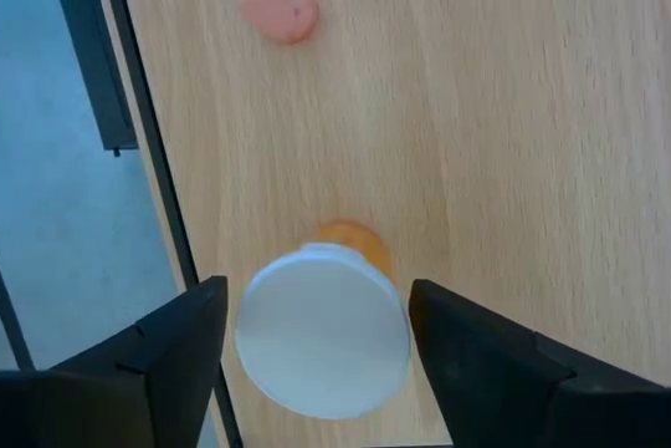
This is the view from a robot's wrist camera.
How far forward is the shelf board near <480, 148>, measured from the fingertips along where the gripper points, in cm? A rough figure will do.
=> 5 cm
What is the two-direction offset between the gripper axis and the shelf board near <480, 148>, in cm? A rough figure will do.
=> right 6 cm, up 3 cm
